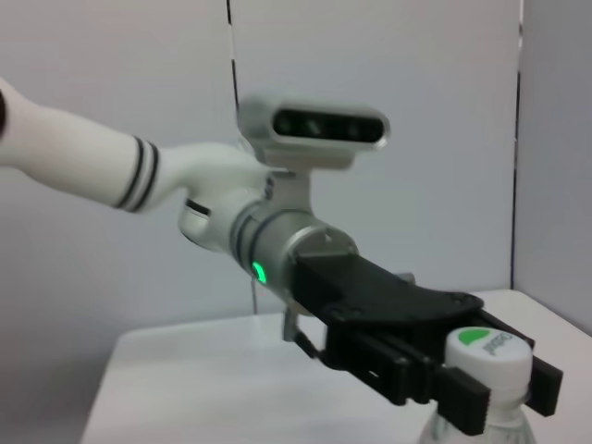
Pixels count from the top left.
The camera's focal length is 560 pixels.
Tell me which of the spot at pixel 209,233 and the spot at pixel 561,88 is more distant from the lens.
Answer: the spot at pixel 561,88
How far does the camera sit from the spot at pixel 554,359?
Answer: around 63.6 cm
Which is at less depth: the spot at pixel 326,250 or the spot at pixel 317,58?
Answer: the spot at pixel 326,250
Camera-to-spot at pixel 255,17 range?
Answer: around 71.5 cm
How far away does the spot at pixel 439,181 sit from the point where this was shot?
Answer: around 81.6 cm
What is the direct line distance between the spot at pixel 326,250 and the spot at pixel 255,17?
Answer: around 51.5 cm
Distance between the spot at pixel 209,233 and the spot at pixel 561,88 please
Answer: around 54.6 cm
